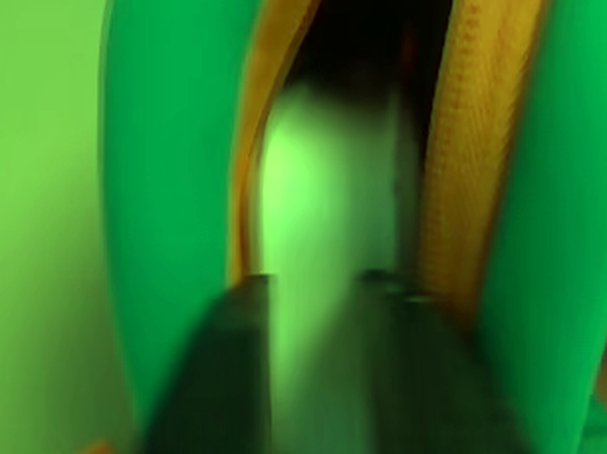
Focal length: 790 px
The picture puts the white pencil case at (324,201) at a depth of 131 mm.
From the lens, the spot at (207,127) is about 129 mm away.
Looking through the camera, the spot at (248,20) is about 128 mm away.
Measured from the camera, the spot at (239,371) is 101 mm away.
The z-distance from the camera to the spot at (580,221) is 103 mm.
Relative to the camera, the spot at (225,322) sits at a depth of 111 mm.
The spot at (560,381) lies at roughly 109 mm from the camera.
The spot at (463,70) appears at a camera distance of 104 mm.
